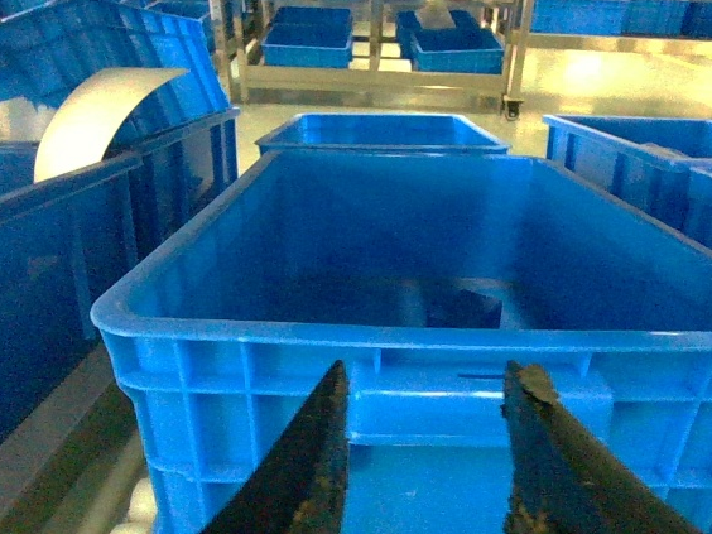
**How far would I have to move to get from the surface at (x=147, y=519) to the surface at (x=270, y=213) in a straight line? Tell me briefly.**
The distance of the surface at (x=147, y=519) from the surface at (x=270, y=213) is about 0.297 m.

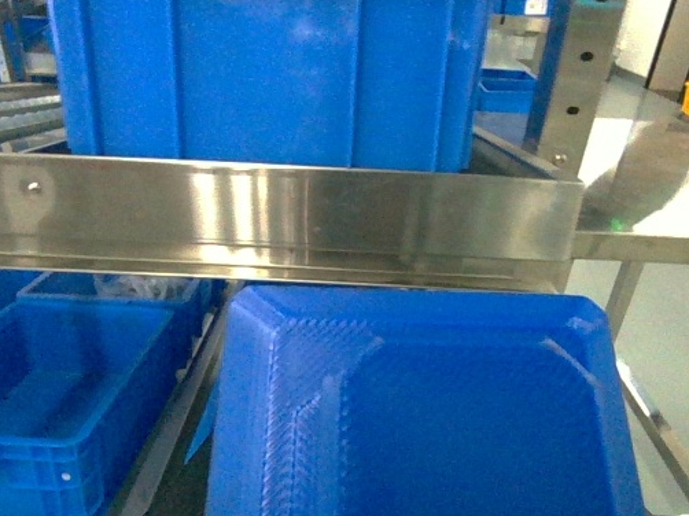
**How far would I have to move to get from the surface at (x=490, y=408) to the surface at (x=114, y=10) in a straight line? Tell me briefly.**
The distance of the surface at (x=490, y=408) from the surface at (x=114, y=10) is about 0.427 m.

